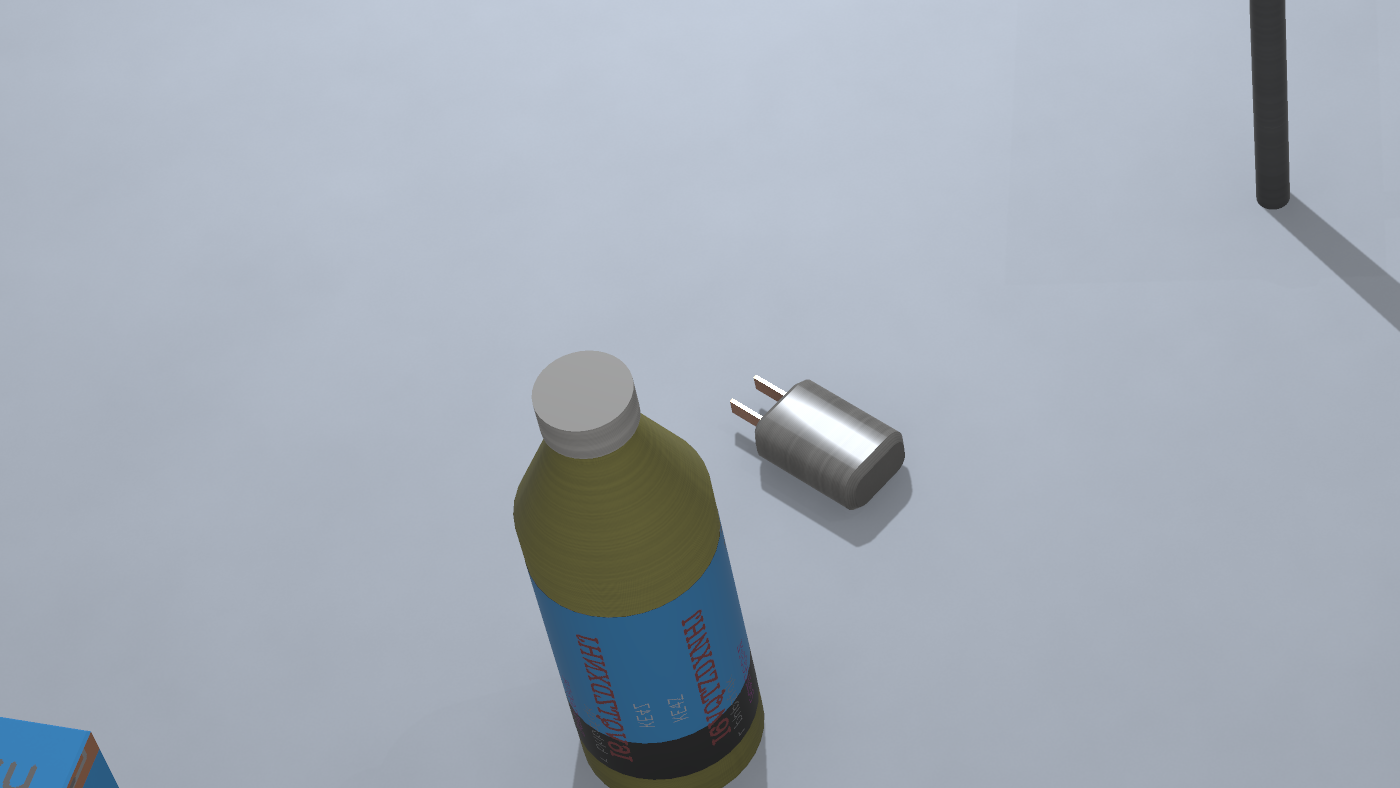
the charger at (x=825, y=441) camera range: 1.22 meters
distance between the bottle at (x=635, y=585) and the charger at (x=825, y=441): 0.17 meters
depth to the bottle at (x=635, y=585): 1.07 meters
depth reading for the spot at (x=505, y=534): 1.24 meters
